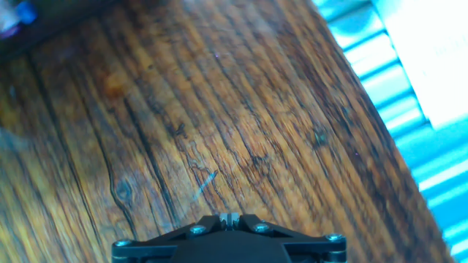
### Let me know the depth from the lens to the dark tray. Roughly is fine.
16 in

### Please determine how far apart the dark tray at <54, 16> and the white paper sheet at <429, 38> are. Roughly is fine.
18 in

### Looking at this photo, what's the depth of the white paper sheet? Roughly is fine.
16 in

